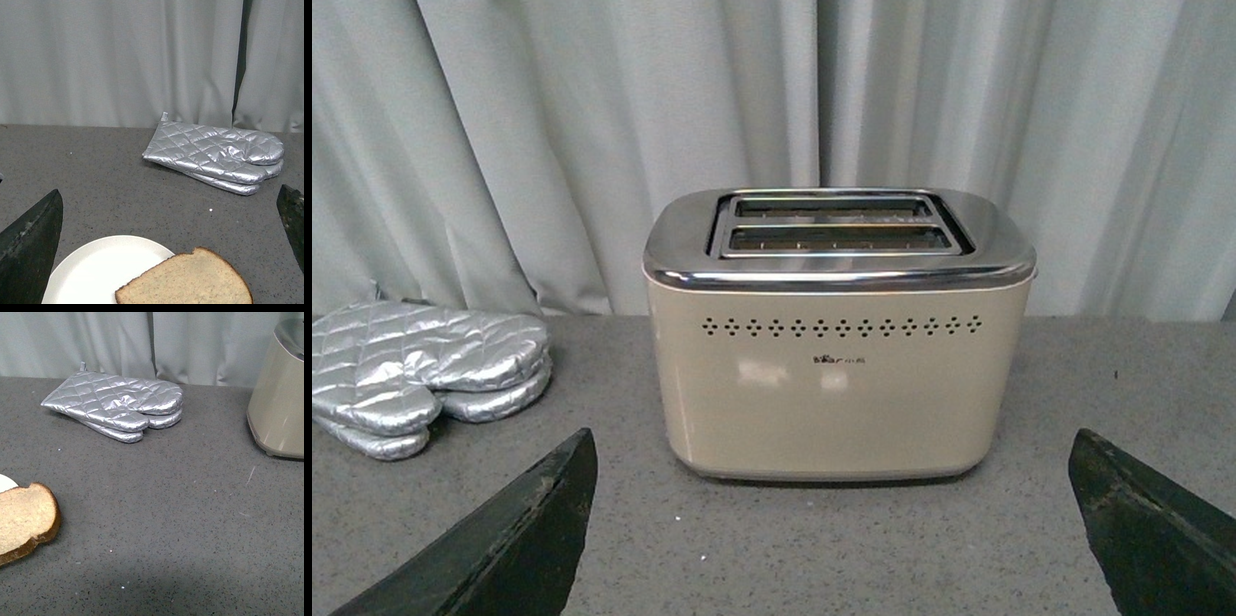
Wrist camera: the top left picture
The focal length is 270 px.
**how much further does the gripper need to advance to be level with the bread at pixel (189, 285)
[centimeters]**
10.8

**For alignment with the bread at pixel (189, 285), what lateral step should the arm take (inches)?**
right 1.8

